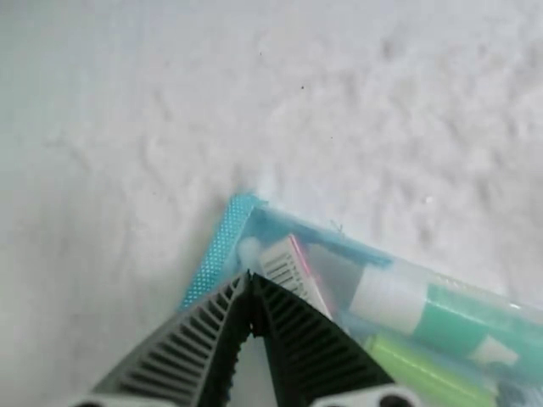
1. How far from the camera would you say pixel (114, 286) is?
16.2 centimeters
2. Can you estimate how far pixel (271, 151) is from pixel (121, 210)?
7.1 centimeters
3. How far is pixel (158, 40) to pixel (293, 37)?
6.5 centimeters
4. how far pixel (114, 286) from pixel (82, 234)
2.8 centimeters
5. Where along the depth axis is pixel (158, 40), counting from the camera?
18.7 centimeters
